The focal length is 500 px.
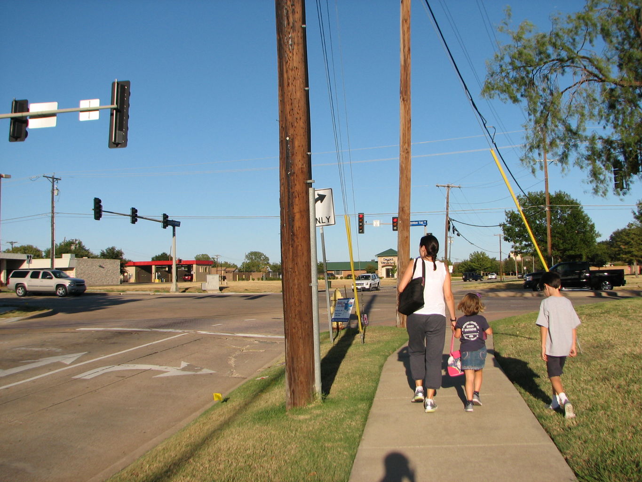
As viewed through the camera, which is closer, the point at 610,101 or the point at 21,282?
the point at 610,101

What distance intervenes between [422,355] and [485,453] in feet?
4.88

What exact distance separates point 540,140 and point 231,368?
15.7 m

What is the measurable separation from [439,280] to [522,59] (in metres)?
16.3

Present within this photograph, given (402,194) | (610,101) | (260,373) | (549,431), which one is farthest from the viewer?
(610,101)

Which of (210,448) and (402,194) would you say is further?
(402,194)

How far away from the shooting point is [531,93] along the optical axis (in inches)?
755

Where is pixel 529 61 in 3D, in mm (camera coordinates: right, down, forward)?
(7757, -6648, 18734)

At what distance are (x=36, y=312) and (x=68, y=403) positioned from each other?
51.1ft

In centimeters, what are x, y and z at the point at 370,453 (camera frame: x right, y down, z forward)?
(43, 182, 433)

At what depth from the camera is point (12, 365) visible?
975 cm

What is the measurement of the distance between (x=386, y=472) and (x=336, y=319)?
317 inches

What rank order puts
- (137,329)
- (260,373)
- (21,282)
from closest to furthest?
(260,373)
(137,329)
(21,282)

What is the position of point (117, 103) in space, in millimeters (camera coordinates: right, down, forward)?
(-5219, -3533, 12953)

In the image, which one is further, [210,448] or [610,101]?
[610,101]

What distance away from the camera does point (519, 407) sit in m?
5.41

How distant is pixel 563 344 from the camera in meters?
5.03

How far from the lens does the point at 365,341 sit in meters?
11.2

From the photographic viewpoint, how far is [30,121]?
13297 mm

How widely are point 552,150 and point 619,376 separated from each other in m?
15.7

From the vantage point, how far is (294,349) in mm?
5789

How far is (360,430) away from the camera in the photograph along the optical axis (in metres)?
4.91

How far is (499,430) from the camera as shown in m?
4.73
